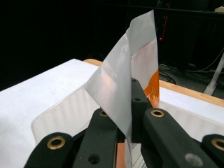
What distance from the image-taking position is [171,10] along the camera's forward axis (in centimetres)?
91.7

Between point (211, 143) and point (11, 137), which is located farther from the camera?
point (11, 137)

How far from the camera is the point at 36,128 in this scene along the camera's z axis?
183mm

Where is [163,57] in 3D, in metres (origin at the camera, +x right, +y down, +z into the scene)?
(0.623, -0.327, 1.851)

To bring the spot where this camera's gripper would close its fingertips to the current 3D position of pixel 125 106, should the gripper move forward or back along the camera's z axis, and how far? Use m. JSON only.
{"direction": "back", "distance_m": 0.040}

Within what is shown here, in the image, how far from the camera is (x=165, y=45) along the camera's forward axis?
71.86 inches

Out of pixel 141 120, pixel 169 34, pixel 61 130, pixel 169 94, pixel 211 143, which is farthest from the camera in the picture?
pixel 169 34

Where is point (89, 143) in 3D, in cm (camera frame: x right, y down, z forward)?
(-0.9, 2.2, 5.7)

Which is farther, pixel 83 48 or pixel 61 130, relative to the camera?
pixel 83 48

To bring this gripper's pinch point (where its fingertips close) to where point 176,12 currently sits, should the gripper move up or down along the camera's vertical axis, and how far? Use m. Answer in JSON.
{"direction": "up", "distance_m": 0.429}

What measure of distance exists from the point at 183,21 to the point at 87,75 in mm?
1402

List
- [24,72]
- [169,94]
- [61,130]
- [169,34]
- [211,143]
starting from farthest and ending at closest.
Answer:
[169,34] → [24,72] → [169,94] → [61,130] → [211,143]

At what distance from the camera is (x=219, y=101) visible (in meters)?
0.375

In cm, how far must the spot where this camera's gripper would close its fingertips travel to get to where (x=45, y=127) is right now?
13.1

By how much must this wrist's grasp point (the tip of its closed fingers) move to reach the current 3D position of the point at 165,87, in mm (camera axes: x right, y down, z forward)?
(138, 2, 302)

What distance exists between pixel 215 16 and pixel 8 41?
117.0 centimetres

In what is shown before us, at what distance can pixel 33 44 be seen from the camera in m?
1.021

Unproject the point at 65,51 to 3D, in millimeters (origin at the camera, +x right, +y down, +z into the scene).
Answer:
(-386, -270, 1255)

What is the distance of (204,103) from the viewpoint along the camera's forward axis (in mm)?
337

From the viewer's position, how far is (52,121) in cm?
19.9

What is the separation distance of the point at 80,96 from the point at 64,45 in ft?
3.595

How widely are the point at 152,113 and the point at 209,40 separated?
1.902 meters

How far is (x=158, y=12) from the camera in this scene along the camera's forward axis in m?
0.976

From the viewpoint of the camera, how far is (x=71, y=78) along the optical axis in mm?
434

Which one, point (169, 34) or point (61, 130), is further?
point (169, 34)

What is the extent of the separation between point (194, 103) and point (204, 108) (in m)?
0.019

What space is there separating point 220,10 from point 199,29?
0.413m
